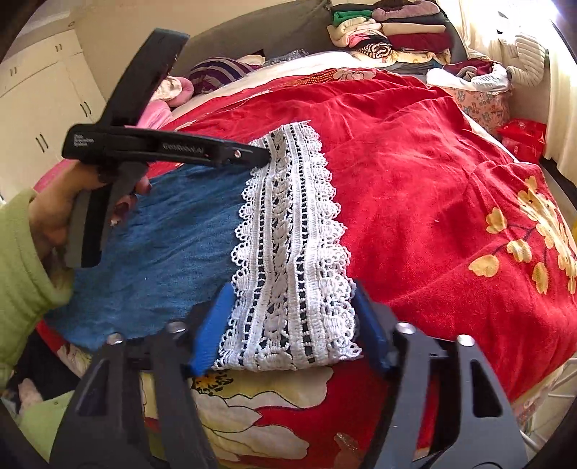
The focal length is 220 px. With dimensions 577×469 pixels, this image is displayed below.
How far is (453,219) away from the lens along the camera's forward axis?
0.112 meters

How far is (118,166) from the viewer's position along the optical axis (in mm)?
110

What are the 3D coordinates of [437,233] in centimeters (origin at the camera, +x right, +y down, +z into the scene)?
(9.0, 0.2, 11.2)

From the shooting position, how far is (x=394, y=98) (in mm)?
228

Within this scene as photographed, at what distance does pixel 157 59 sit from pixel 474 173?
0.235 meters

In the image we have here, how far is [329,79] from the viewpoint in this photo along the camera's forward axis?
390 mm

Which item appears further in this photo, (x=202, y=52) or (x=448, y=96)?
(x=202, y=52)

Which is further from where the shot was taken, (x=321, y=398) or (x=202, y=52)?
(x=202, y=52)

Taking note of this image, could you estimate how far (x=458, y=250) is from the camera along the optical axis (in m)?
0.099

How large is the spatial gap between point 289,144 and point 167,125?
70.0 centimetres

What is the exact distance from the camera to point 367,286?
0.109 m

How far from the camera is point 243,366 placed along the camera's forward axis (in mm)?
84

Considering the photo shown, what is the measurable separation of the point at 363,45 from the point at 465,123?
142.3cm

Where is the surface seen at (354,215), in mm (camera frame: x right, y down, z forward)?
(42, -9, 136)

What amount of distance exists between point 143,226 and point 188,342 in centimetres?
17.8

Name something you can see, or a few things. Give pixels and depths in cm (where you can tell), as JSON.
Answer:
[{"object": "white lace cuff", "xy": [292, 260]}, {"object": "grey headboard", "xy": [252, 39]}, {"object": "red floral bedspread", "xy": [432, 188], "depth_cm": 13.5}]

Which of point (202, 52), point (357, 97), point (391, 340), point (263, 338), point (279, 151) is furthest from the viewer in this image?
point (202, 52)

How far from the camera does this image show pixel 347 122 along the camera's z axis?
0.741ft
